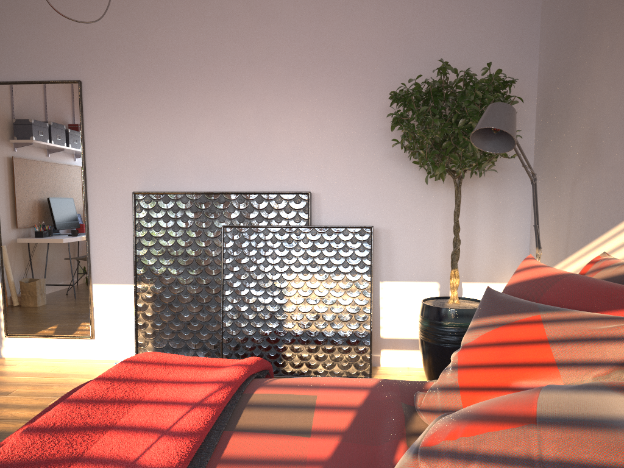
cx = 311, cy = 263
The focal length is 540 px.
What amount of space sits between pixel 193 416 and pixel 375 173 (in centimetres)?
262

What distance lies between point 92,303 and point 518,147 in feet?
10.1

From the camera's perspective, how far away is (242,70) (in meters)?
3.70

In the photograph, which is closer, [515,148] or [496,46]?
[515,148]

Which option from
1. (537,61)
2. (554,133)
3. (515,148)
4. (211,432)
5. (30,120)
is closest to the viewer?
(211,432)

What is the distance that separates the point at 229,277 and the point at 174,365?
1.70 m

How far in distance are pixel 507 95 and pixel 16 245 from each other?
11.6 feet

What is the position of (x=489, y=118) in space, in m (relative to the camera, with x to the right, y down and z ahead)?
(0.75, -0.61, 2.27)

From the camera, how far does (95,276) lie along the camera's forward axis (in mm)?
3958

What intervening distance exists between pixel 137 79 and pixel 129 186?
0.74 meters

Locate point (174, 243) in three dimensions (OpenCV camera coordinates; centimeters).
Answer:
(-96, -14, 378)

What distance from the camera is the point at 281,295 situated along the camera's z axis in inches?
143

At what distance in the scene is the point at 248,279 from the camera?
3660 millimetres

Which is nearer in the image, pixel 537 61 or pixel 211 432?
pixel 211 432

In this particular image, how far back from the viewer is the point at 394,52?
3.60 m

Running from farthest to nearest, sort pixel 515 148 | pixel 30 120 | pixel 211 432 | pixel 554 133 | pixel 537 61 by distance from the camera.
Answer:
pixel 30 120, pixel 537 61, pixel 554 133, pixel 515 148, pixel 211 432

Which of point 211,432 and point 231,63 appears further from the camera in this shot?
point 231,63

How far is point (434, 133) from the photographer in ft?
9.91

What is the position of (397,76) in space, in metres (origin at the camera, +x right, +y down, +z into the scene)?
(0.57, -1.26, 3.62)

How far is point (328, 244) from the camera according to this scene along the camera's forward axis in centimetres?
362

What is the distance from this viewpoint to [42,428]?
1.32 m

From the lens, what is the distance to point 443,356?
3273 mm

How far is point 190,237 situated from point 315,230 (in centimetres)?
89
